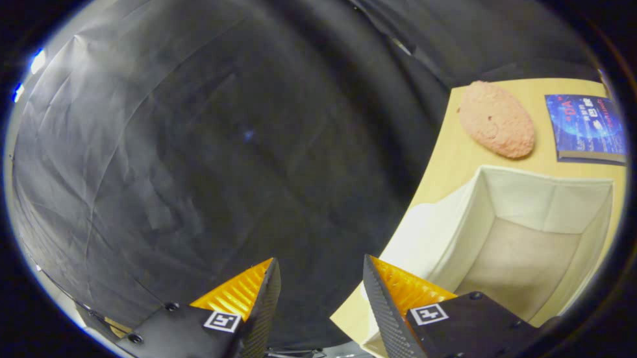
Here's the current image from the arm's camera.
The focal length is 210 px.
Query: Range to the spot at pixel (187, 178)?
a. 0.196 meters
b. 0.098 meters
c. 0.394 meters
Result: c
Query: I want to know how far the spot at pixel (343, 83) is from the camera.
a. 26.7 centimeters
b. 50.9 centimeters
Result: b
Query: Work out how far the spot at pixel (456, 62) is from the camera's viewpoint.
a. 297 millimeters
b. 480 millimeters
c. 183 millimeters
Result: b
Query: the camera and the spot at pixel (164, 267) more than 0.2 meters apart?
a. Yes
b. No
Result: a
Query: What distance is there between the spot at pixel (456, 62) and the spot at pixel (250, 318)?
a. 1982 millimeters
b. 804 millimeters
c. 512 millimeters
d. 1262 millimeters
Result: b
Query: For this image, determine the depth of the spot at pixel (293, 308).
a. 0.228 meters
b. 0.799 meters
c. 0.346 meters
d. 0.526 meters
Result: d
